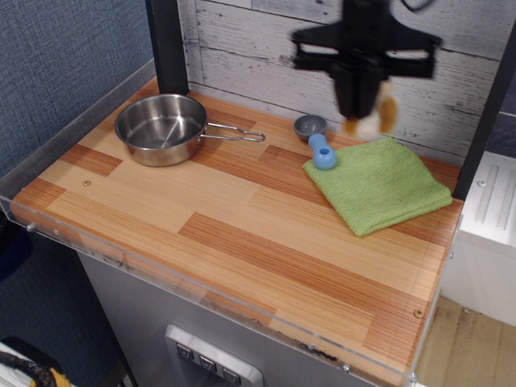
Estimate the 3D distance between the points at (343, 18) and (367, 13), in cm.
1.6
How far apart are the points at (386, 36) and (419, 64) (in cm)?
3.1
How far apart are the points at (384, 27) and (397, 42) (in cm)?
1.6
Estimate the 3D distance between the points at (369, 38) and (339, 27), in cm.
3.4
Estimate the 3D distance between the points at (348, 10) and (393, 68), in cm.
6.0
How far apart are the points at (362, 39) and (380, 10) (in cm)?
2.4
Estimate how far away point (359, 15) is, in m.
0.317
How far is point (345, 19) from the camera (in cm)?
32.3
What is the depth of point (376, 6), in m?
0.309
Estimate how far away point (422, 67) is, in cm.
34.3
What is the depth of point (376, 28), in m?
0.321
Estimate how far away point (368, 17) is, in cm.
31.7
